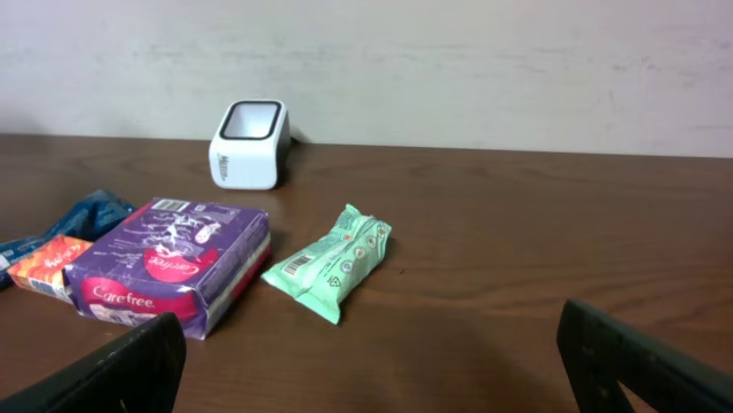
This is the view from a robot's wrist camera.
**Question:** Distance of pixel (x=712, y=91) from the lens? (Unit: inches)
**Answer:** Roughly 20.4 in

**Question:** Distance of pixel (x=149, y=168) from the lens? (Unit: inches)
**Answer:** Roughly 21.5 in

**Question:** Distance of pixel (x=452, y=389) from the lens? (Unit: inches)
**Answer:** Roughly 9.9 in

